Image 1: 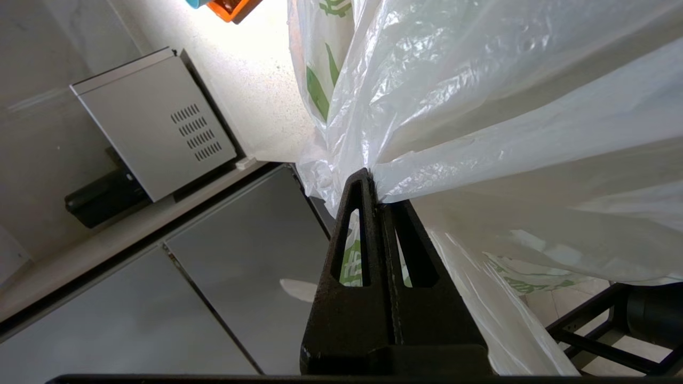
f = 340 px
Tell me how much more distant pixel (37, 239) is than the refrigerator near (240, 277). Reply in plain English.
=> 15.3 cm more distance.
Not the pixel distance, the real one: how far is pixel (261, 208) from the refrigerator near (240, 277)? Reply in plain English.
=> My estimate is 18.2 cm.
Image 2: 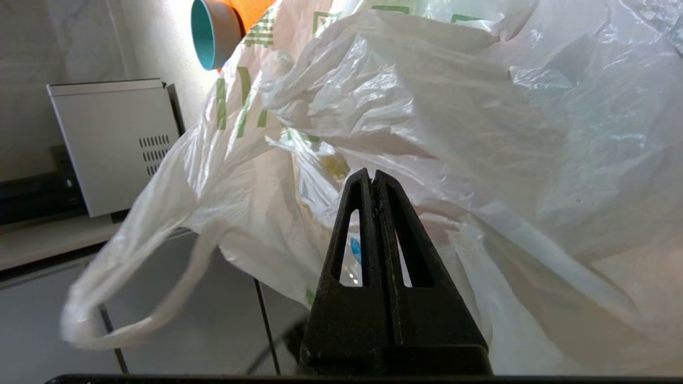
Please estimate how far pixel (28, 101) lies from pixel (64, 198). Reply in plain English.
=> roughly 30.6 cm
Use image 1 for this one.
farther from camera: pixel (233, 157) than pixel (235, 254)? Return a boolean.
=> True
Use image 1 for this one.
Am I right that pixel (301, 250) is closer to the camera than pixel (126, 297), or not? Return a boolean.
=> False
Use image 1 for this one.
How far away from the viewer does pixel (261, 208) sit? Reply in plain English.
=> 88.9 cm from the camera.
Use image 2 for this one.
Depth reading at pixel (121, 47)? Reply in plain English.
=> Maybe 114.5 cm.
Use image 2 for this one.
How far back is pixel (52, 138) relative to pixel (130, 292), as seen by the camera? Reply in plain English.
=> 29.2 cm behind.
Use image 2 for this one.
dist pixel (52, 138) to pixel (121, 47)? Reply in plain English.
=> Estimated: 36.2 cm.
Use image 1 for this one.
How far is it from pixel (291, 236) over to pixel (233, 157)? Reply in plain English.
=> Close to 30.9 cm.
